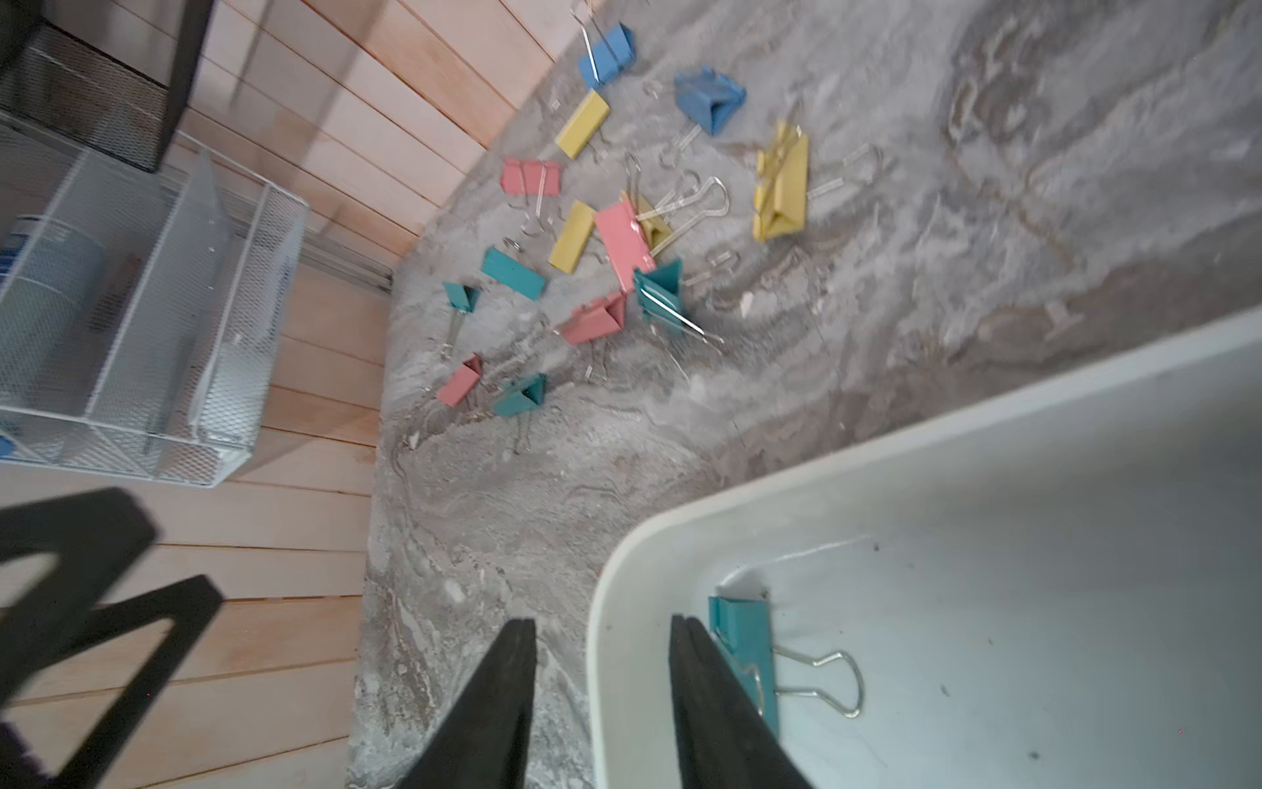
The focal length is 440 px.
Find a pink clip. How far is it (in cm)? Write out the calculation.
Pixel: (467, 376)
Edges: (444, 403), (480, 359)
Span in pixels = √((480 − 444)² + (403 − 359)²) = 57 px
Actual span ≈ 5.9 cm
Distance = focal length × actual span / span in pixels = 440 × 5.9 / 57 = 45.5 cm
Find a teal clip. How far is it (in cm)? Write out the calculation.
Pixel: (501, 267)
Edges: (484, 257), (541, 291)
Span in pixels = √((541 − 484)² + (291 − 257)²) = 66 px
Actual span ≈ 5.8 cm
Distance = focal length × actual span / span in pixels = 440 × 5.8 / 66 = 38.7 cm
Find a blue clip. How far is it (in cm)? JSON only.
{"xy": [707, 94], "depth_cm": 28.6}
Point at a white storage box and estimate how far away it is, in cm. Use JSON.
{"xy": [1023, 551], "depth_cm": 14.5}
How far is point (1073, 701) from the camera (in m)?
0.129
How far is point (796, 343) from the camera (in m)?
0.217
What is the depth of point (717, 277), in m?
0.261
